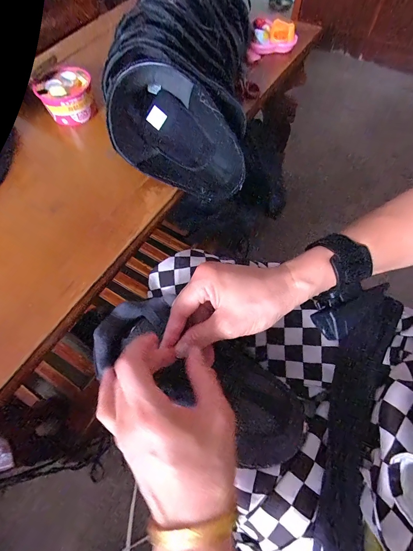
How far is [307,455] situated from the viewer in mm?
273

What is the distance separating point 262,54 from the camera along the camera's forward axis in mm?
635

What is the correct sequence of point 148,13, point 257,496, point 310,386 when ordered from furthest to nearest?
point 148,13 → point 310,386 → point 257,496

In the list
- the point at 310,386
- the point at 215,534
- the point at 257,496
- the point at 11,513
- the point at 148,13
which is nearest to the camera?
the point at 215,534

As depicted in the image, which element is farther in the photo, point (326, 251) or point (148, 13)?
point (148, 13)

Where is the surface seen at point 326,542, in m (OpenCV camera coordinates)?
(0.106, 0.237, 0.246)

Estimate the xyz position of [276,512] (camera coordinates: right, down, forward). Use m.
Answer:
(0.066, 0.222, 0.260)

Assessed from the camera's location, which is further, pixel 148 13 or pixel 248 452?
pixel 148 13

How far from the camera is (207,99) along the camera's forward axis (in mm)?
409

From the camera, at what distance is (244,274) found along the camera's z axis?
0.243 meters

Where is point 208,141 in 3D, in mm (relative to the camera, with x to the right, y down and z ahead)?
(4, -223, 461)

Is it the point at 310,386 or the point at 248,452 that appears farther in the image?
the point at 310,386

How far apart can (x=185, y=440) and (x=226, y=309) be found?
101 millimetres

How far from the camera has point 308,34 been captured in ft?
2.400

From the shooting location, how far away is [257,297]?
23.4 centimetres

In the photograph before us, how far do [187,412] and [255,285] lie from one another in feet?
0.365

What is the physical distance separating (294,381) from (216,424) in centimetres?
18.0

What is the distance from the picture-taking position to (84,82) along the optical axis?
52.8cm

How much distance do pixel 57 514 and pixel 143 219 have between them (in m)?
0.696

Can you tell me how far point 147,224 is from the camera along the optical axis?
432mm

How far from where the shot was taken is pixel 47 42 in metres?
1.339

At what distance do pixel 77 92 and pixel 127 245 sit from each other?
0.327 metres

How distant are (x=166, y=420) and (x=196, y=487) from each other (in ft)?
0.145
